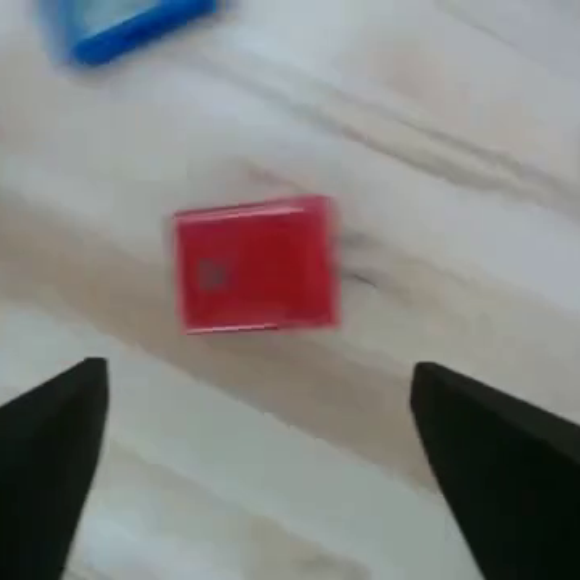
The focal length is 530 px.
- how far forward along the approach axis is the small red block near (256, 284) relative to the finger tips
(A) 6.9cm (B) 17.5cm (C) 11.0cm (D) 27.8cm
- (A) 6.9cm
